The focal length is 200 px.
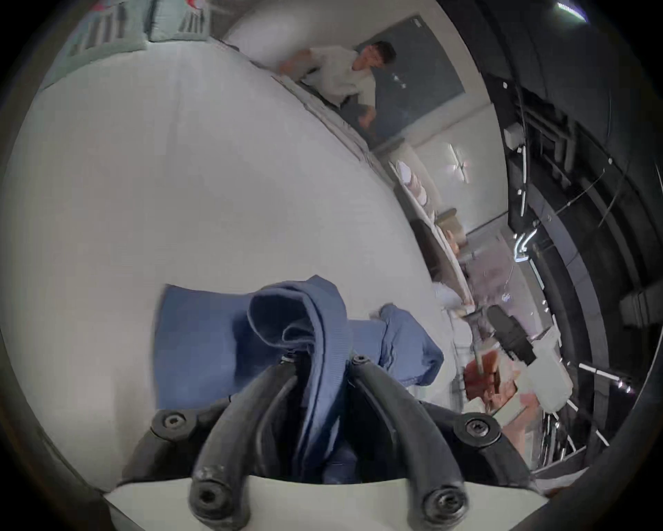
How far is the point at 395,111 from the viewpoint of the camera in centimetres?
220.8

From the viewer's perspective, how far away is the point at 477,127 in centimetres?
224.6

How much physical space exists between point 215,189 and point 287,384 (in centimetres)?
21.1

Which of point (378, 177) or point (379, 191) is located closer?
point (379, 191)

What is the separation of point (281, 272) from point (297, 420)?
0.160 meters

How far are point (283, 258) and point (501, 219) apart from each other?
6.654 m

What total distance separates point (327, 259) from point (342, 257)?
0.042 m

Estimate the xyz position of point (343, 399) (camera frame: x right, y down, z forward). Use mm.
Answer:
(5, 62, 76)

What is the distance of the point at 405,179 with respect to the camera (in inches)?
103.30

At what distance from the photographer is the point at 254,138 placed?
286 millimetres

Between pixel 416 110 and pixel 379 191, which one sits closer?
pixel 379 191

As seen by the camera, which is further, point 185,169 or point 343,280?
point 343,280

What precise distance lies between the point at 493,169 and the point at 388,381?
506.0 cm

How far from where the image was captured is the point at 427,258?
1.799 meters

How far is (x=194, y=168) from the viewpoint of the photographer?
0.564 feet

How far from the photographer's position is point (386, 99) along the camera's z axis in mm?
2039

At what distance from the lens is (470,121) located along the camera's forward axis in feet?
7.179

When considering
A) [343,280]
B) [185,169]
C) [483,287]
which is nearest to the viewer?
[185,169]

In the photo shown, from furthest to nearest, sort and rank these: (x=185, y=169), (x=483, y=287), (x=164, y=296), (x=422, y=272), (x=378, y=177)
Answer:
(x=483, y=287) > (x=378, y=177) > (x=422, y=272) > (x=185, y=169) > (x=164, y=296)

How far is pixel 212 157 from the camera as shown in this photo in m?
0.200

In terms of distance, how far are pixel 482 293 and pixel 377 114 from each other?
5914mm

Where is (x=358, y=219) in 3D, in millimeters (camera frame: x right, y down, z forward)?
(63, -110, 456)

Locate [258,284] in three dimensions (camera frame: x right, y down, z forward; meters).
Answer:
(-0.071, 0.019, 0.180)
